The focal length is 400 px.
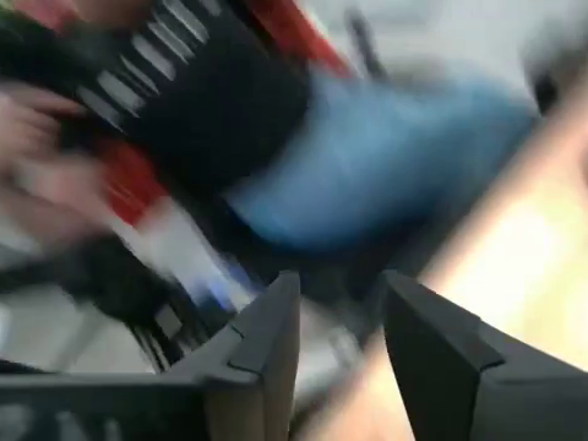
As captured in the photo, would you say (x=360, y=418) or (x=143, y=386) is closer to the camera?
(x=143, y=386)

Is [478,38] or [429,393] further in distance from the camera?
[478,38]

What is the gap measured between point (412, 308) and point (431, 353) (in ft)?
0.034

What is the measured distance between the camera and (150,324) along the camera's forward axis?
1.499ft

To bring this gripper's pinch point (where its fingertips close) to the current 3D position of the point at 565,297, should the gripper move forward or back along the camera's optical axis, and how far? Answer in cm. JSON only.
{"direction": "forward", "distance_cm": 15.9}

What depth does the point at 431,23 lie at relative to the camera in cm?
153.4

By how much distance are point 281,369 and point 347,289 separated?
304mm

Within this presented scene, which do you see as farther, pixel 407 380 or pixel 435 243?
pixel 435 243

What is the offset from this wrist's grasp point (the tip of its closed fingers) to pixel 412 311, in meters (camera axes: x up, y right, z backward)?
(0.000, 0.010, 0.027)

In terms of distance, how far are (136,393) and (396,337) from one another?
2.74 inches

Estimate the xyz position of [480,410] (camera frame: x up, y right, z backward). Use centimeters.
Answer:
(-2.8, 2.8, -5.8)

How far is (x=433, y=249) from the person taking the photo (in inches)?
13.25

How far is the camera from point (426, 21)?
155.4 centimetres

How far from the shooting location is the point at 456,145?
38.4cm

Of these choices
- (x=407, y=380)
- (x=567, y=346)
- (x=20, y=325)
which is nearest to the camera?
(x=407, y=380)

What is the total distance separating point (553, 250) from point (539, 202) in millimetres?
41

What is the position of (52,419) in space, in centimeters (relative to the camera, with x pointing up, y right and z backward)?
(-1.7, -2.1, -3.5)

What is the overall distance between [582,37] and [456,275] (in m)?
0.258

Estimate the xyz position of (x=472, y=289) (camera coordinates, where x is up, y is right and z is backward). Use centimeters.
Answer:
(-5.4, 13.9, -30.3)

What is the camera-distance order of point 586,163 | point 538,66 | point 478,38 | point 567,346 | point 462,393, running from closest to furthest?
point 462,393 → point 567,346 → point 586,163 → point 538,66 → point 478,38

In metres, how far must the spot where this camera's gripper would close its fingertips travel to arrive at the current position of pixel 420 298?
0.028

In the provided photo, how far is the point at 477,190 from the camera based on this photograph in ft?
1.142

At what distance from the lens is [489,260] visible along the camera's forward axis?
0.306m

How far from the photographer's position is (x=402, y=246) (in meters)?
0.356

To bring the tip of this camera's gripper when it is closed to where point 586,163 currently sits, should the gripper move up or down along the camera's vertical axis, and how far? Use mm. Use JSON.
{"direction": "up", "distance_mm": 63}

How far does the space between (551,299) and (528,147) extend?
14.1cm

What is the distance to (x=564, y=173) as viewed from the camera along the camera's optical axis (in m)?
0.303
